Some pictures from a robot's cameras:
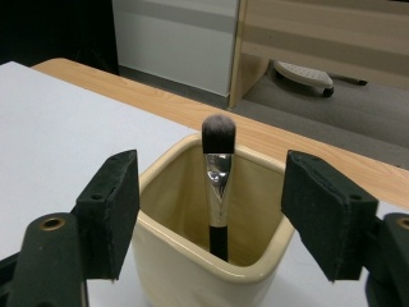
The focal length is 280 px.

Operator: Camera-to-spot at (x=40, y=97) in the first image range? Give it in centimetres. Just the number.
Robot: 41.5
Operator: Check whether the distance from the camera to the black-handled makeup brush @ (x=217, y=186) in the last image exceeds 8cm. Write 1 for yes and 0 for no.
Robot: 1
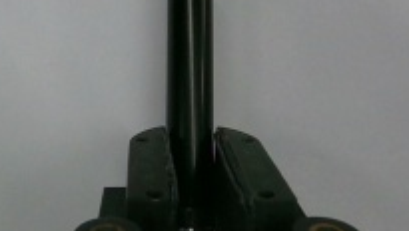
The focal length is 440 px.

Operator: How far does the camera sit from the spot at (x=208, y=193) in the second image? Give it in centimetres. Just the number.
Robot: 9.0
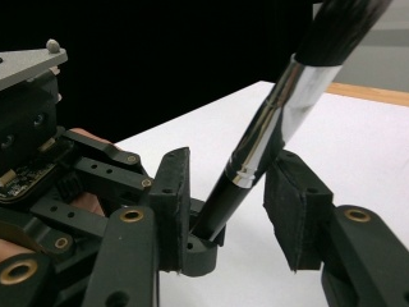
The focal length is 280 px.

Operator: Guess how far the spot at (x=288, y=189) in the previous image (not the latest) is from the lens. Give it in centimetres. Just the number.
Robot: 7.6
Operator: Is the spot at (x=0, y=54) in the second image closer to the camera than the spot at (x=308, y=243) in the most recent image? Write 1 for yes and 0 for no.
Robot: 0
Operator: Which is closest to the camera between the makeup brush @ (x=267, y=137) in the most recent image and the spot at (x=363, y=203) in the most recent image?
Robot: makeup brush @ (x=267, y=137) in the most recent image
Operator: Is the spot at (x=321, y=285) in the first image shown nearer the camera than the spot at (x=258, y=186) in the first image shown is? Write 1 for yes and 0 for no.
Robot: 0
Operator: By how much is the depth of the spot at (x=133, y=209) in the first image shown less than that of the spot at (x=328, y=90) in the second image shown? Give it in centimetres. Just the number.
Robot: 4.0
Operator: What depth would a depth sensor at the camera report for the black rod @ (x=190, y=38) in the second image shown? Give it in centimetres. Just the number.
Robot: 9.0
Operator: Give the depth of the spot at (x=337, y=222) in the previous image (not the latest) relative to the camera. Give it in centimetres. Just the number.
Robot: 7.4
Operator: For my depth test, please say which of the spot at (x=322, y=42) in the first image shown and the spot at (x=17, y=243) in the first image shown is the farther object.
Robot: spot at (x=322, y=42) in the first image shown
